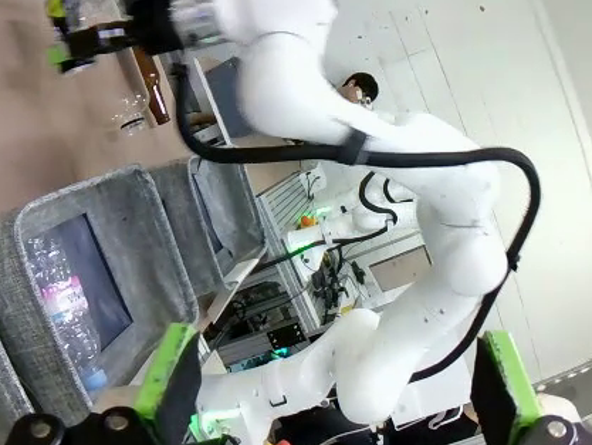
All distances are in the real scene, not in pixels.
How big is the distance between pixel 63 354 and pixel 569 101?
3.506m

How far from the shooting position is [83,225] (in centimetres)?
62.2

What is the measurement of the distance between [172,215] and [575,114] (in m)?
3.191

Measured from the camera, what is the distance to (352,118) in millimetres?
522

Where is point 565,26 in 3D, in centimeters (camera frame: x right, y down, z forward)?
(169.4, -122.6, 276.8)

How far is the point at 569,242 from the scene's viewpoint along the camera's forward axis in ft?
10.846

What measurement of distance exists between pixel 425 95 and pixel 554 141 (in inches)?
37.65

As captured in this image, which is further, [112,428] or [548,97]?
[548,97]

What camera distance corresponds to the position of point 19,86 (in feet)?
1.905

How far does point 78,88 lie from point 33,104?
131mm

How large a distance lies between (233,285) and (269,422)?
0.338 meters

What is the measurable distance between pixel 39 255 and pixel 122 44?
0.865 ft

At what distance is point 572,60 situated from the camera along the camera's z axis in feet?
9.410

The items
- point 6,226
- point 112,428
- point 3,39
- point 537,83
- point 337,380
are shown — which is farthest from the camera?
point 537,83

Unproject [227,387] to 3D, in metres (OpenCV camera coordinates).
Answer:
(-0.137, 0.329, 0.989)

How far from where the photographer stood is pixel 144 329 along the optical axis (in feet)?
2.175

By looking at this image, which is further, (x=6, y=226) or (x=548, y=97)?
(x=548, y=97)

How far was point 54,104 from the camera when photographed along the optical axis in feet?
2.129

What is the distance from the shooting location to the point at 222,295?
0.853m

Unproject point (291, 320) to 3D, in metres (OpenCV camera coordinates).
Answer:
(-0.018, 0.414, 2.153)

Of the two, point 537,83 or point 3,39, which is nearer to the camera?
point 3,39

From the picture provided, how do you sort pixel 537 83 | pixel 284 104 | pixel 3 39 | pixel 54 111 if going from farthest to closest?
pixel 537 83 > pixel 54 111 > pixel 3 39 > pixel 284 104

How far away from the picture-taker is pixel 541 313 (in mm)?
3447
